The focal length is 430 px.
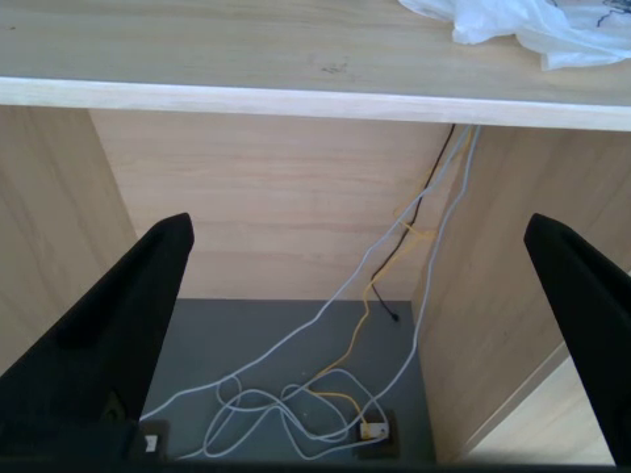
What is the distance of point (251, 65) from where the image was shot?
0.938ft

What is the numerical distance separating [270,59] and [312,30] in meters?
0.055

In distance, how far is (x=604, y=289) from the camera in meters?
0.096

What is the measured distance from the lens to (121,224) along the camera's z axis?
0.978m

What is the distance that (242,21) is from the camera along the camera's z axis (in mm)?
329

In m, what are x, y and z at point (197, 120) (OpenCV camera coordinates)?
(-0.223, -0.219, 0.838)

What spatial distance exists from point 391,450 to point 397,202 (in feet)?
1.926

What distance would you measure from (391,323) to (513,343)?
551 mm

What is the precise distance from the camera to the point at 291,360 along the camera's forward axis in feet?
3.741

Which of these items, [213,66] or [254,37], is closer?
[213,66]

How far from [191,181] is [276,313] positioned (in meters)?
0.460

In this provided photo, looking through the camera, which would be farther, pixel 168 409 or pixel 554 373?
pixel 168 409

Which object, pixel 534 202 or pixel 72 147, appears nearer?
pixel 534 202

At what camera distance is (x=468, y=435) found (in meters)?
0.839

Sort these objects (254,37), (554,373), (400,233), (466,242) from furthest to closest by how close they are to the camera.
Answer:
(400,233) → (466,242) → (554,373) → (254,37)

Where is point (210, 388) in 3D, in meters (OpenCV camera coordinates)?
(-0.263, 0.384, 1.097)

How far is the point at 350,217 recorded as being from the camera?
3.355 ft

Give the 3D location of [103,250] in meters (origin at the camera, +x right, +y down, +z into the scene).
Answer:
(-0.430, 0.029, 0.894)

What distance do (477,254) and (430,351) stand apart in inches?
14.45

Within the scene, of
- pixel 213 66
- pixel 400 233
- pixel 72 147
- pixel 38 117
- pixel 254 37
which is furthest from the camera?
pixel 400 233

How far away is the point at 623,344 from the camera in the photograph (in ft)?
0.284

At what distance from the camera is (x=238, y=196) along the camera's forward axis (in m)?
0.974

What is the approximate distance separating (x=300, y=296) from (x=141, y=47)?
39.75 inches
